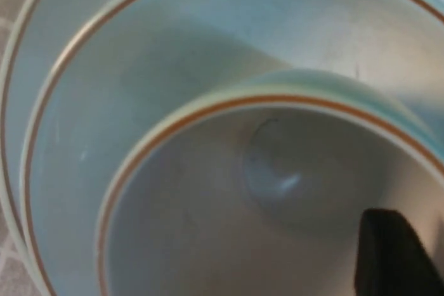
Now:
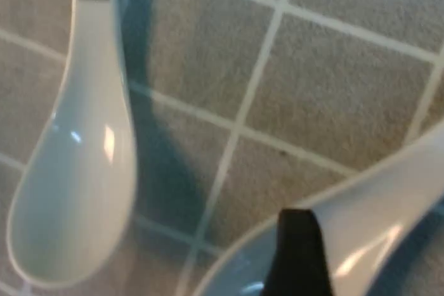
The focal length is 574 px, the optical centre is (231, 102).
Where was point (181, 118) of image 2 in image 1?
out of view
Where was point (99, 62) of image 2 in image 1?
out of view
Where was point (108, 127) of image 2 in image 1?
out of view
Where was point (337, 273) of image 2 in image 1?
out of view
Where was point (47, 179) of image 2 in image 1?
out of view
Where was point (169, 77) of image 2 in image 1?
out of view
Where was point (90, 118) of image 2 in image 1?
out of view
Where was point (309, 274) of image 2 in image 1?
on the gripper
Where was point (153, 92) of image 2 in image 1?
out of view
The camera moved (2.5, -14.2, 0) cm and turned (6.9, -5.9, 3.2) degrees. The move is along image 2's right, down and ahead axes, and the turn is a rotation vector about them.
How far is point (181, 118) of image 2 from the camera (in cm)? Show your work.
Same point in image 1: out of view, so can't triangulate
Depth by eye ≈ 17.0 cm
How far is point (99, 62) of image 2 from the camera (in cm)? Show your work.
Same point in image 1: out of view, so can't triangulate
Depth by eye ≈ 16.5 cm
